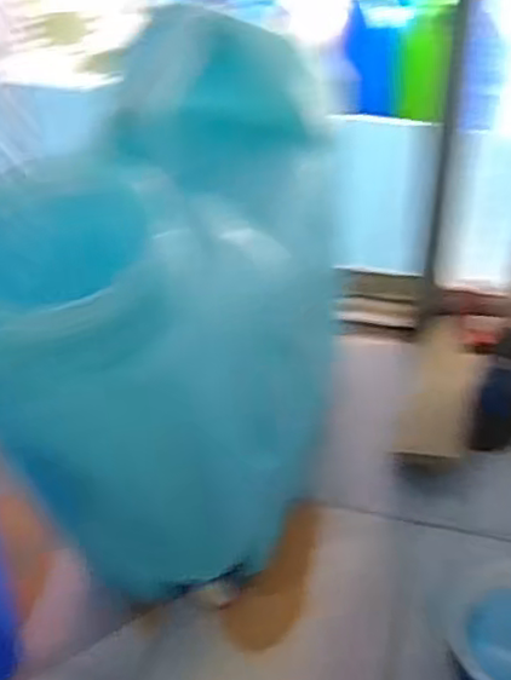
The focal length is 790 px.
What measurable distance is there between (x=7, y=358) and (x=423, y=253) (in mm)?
497

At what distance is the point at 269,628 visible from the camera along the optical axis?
685mm

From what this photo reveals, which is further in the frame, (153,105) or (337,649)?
(337,649)

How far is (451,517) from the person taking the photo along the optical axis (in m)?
0.769

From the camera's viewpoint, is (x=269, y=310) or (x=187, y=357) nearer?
(x=187, y=357)

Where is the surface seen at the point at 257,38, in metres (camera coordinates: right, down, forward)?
(0.002, -0.190, 0.508)

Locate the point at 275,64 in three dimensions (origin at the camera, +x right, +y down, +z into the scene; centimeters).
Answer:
(1.4, -17.8, 52.1)

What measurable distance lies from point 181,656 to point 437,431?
312 mm

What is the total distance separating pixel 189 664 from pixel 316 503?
0.593ft

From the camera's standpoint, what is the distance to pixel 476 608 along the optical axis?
2.162 feet

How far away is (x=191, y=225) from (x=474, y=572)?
1.447 ft

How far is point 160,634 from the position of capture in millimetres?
696

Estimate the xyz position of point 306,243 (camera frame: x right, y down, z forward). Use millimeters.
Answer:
(39, -71, 592)

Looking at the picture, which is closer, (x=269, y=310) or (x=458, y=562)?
(x=269, y=310)

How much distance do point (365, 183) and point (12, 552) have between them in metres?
0.450

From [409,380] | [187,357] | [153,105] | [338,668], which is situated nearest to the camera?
[187,357]

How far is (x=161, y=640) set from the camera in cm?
69.4

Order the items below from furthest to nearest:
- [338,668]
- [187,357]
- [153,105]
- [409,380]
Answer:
[409,380] > [338,668] > [153,105] > [187,357]

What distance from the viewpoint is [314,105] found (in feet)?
1.826

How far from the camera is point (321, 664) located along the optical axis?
2.166 feet

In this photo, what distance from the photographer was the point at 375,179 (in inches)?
27.08

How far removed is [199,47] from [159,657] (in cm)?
50.1

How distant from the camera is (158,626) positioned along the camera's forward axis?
699 millimetres
